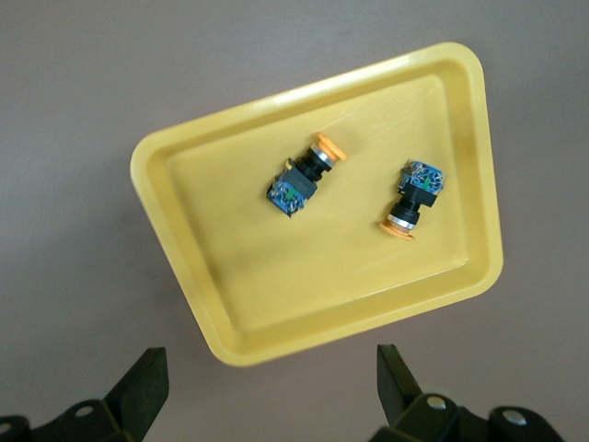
In gripper-forward terms, how far away is the yellow tray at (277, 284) from the tips? In cm, please.
23 centimetres.

Does the hand's line of travel pass the yellow tray at a distance of 1.8 centimetres or less?
No.

